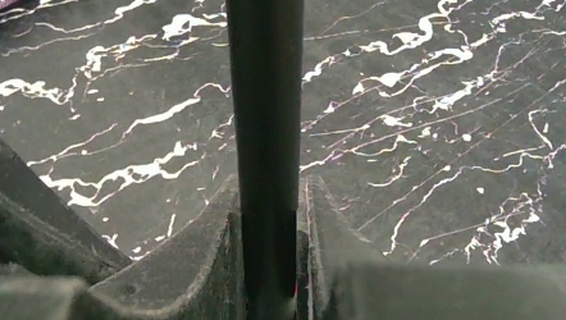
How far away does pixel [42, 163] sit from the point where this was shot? Depth: 0.378 meters.
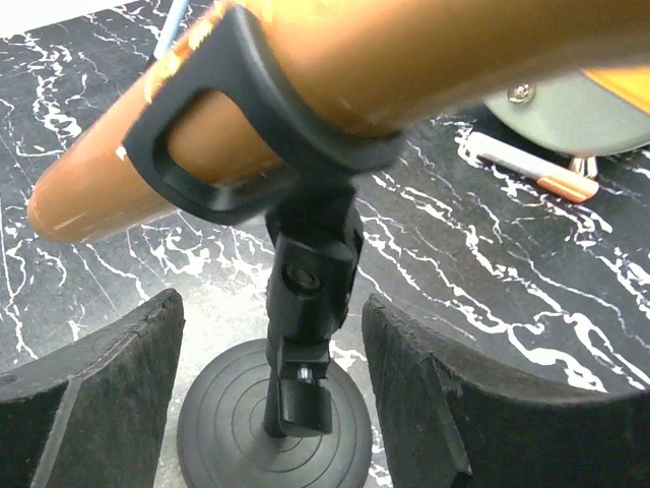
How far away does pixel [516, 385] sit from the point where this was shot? Depth: 0.073 meters.
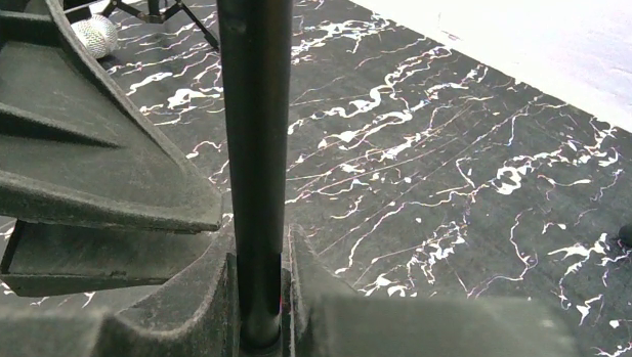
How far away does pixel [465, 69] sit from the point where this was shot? Depth: 0.578 meters.
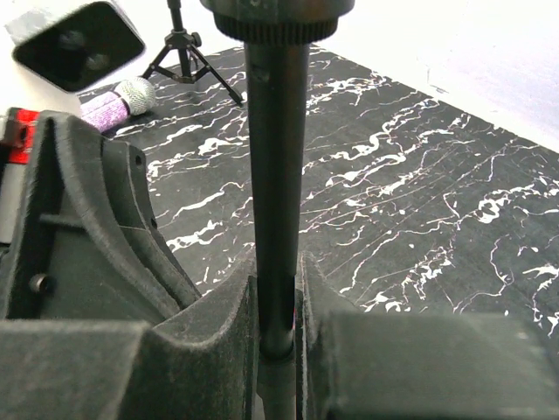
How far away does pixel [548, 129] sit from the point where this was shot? Depth: 0.499 meters.
